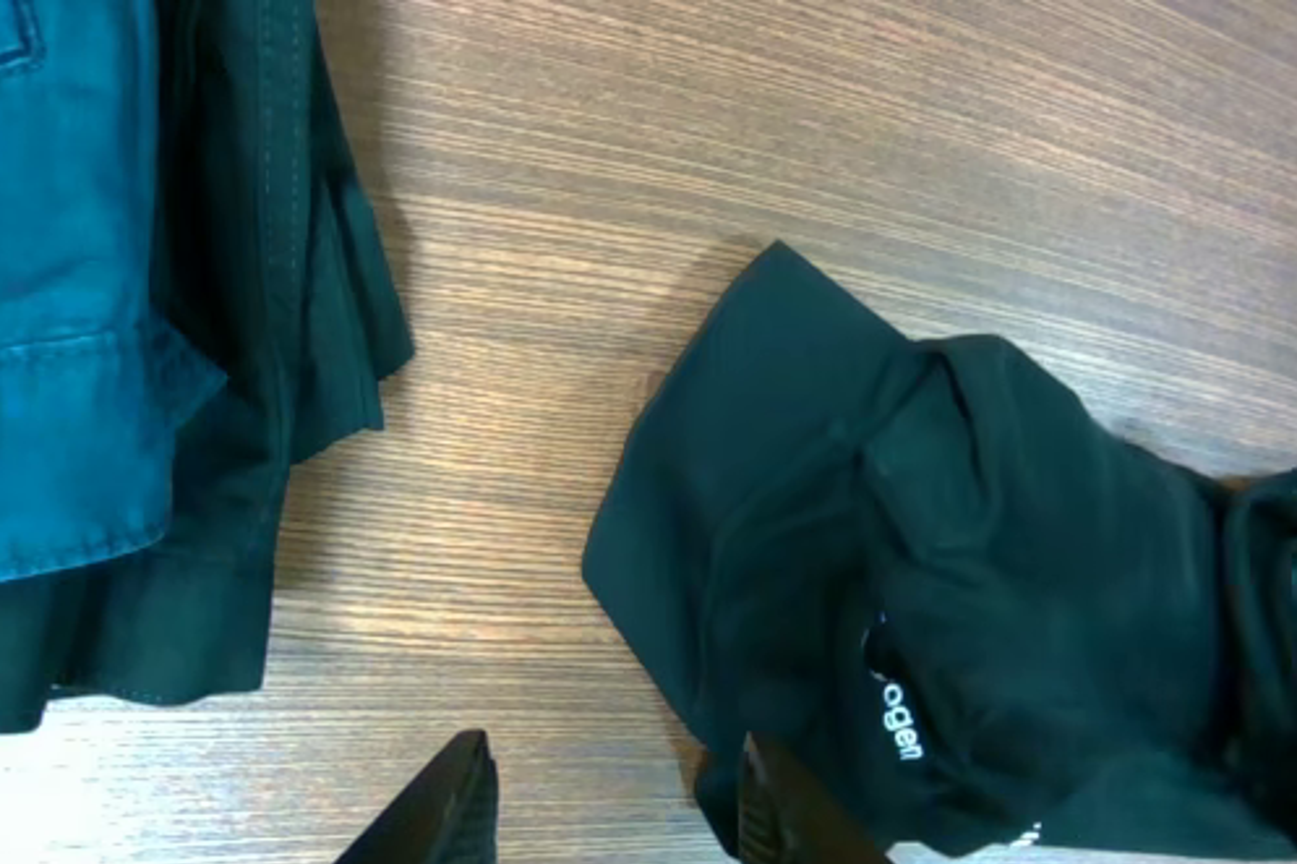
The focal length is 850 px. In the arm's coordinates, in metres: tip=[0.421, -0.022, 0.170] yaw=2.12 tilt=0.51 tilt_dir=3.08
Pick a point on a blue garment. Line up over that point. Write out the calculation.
Blue garment: at (1, 387)
Spot straight below the gripper: (447, 551)
Error right in the picture ≈ -0.088 m
Error up in the picture ≈ 0.046 m
Picture right, in the arm's axes = (cos(yaw), sin(yaw)) = (cos(2.12), sin(2.12)) = (-0.522, 0.853)
Picture up, in the arm's axes = (-sin(yaw), cos(yaw)) = (-0.853, -0.522)
Move = error right × picture right + error up × picture up = -0.088 × (-0.522, 0.853) + 0.046 × (-0.853, -0.522) = (0.007, -0.099) m
Target = tip + move = (0.421, -0.022) + (0.007, -0.099) = (0.428, -0.121) m
Distance to move = √(0.007² + (-0.099)²) = 0.099 m
Lined up before moving (within 0.02 m)? 0.099 ≥ 0.02, so no
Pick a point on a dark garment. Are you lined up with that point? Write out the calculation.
Dark garment: at (139, 627)
Spot straight below the gripper: (447, 551)
Error right in the picture ≈ -0.077 m
Error up in the picture ≈ -0.009 m
Picture right, in the arm's axes = (cos(yaw), sin(yaw)) = (cos(2.12), sin(2.12)) = (-0.522, 0.853)
Picture up, in the arm's axes = (-sin(yaw), cos(yaw)) = (-0.853, -0.522)
Move = error right × picture right + error up × picture up = -0.077 × (-0.522, 0.853) + (-0.009) × (-0.853, -0.522) = (0.048, -0.061) m
Target = tip + move = (0.421, -0.022) + (0.048, -0.061) = (0.469, -0.083) m
Distance to move = √(0.048² + (-0.061)²) = 0.078 m
Lined up (within 0.02 m)? 0.078 ≥ 0.02, so no
